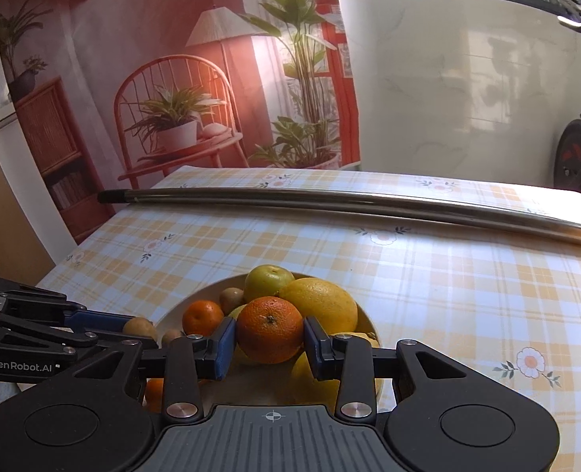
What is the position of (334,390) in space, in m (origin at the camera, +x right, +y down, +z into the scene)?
(0.025, 0.084, 0.145)

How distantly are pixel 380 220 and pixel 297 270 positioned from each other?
131mm

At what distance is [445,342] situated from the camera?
0.208 m

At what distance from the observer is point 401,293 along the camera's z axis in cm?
26.2

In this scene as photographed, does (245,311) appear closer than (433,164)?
Yes

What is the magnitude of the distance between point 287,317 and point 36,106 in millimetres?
1068

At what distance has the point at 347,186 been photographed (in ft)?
1.503

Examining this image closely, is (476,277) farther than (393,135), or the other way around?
(393,135)

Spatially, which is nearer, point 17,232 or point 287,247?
point 287,247

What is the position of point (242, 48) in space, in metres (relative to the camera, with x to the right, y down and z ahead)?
(-0.151, -0.641, 0.849)

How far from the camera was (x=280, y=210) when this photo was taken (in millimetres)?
424

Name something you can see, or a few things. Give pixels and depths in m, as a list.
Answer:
- orange (269, 328): 0.129 m
- kiwi (140, 328): 0.173 m

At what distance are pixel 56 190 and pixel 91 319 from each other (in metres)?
0.946

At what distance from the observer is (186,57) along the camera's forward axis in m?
0.794

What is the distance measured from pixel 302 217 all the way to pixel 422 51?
1.150m

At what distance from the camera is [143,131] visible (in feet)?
2.810

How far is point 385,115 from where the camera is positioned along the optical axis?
125.6cm

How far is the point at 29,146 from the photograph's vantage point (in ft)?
2.217
